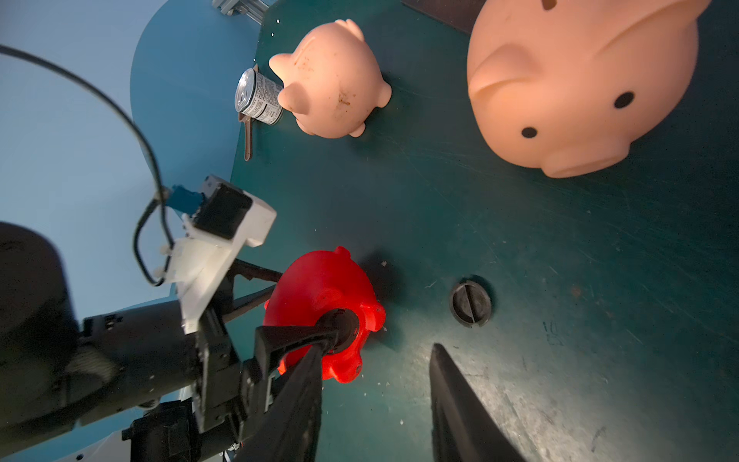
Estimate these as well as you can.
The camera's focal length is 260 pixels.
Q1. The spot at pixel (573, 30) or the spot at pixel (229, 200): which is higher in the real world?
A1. The spot at pixel (229, 200)

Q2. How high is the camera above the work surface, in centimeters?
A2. Around 23.4cm

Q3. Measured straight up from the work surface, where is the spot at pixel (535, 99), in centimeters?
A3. Around 9.2cm

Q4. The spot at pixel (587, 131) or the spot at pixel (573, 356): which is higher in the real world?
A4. The spot at pixel (587, 131)

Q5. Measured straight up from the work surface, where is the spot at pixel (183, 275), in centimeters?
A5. Around 17.8cm

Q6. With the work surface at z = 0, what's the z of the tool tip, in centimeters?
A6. Around 15.4cm

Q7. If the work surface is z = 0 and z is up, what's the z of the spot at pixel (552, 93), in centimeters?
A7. Around 9.3cm

